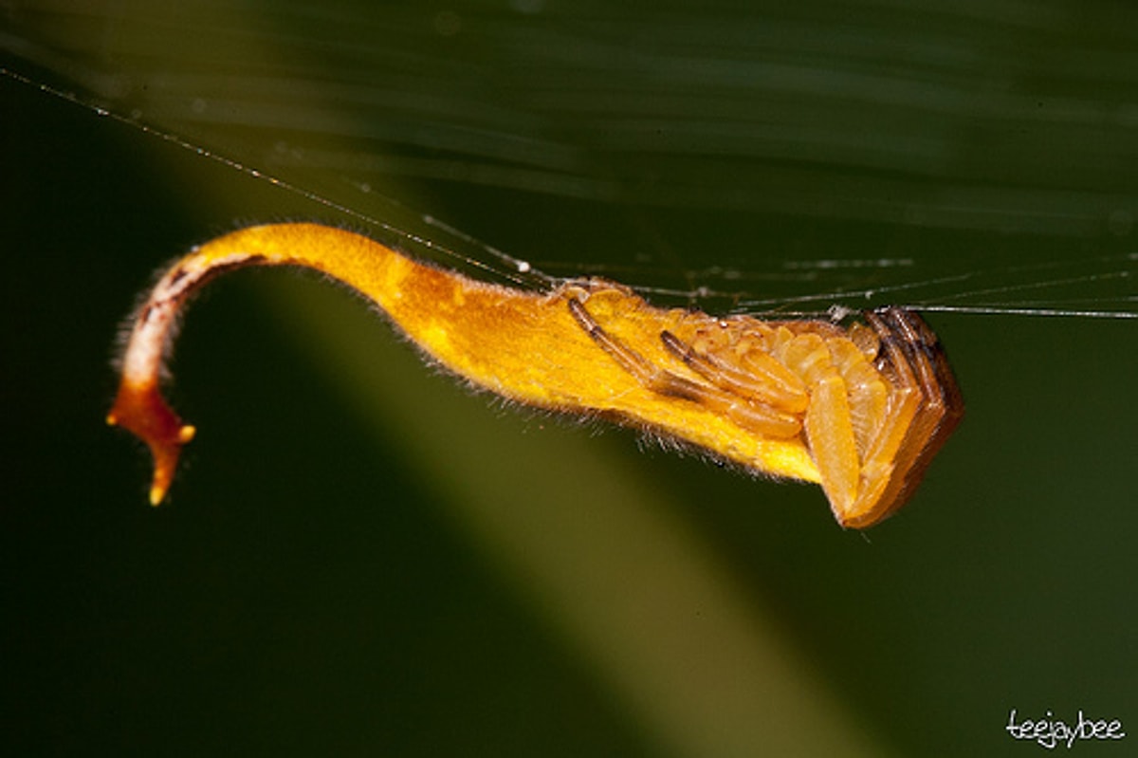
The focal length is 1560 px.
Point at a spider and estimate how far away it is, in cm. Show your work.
Location: (613, 368)
Edge pixels: (148, 300), (954, 415)
Apparent size = √((954 − 148)² + (415 − 300)²) = 814 px
Physical size ≈ 1.9 cm
Distance = focal length × physical size ÷ apparent size = 1560 × 1.9 ÷ 814 = 3.6 cm
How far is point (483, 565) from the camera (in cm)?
5.4
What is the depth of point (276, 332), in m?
0.05
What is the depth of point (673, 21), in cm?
4.6
